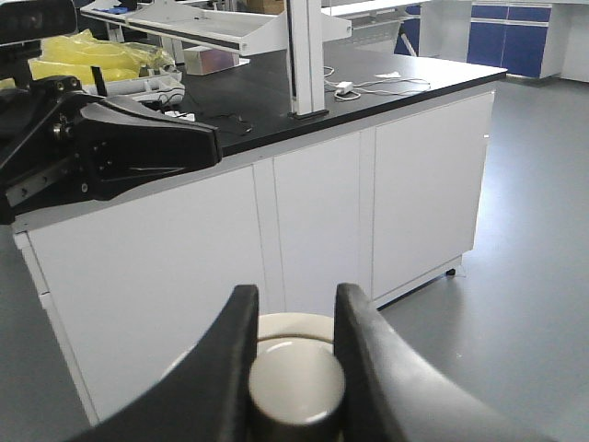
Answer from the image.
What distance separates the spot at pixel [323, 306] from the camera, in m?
~1.439 m
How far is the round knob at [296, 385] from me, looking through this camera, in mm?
~87 mm
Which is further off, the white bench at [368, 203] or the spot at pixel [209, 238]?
the white bench at [368, 203]
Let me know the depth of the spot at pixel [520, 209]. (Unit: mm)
~2270 mm
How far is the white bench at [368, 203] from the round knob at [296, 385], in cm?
~130.2 cm
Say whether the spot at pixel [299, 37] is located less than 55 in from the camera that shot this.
yes
